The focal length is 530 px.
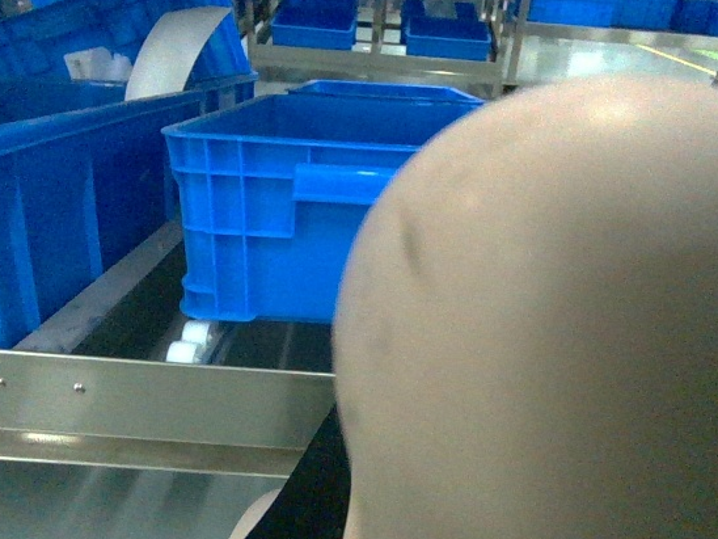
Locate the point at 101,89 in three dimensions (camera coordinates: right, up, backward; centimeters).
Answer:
(-36.2, 25.4, -74.7)

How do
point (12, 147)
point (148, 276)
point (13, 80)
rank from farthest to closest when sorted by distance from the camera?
point (13, 80) → point (148, 276) → point (12, 147)

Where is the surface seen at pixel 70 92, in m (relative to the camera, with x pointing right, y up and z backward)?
(-0.408, 0.251, -0.750)

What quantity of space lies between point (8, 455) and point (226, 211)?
0.25 meters

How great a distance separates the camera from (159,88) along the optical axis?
0.68 m

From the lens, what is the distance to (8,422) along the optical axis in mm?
399

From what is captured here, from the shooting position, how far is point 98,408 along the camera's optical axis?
0.40 meters

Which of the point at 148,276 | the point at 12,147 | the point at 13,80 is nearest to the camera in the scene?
the point at 12,147

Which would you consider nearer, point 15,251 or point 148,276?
point 15,251

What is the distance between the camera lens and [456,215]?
0.07 m

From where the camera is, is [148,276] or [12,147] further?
[148,276]

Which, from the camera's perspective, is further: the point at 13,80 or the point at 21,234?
the point at 13,80

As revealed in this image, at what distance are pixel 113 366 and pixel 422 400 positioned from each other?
0.36 metres

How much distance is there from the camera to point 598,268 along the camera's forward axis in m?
0.06

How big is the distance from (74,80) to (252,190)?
53.3cm

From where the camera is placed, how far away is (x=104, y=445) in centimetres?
41.2

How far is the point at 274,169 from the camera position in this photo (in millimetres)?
392

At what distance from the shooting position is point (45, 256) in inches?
16.13

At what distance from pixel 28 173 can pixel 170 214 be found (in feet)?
0.89

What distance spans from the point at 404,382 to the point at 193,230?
0.38 metres

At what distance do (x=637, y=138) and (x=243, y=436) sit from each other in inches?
15.40

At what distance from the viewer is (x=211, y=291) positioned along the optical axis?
0.44 metres

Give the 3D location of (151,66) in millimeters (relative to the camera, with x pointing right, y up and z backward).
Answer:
(-273, 268, -696)
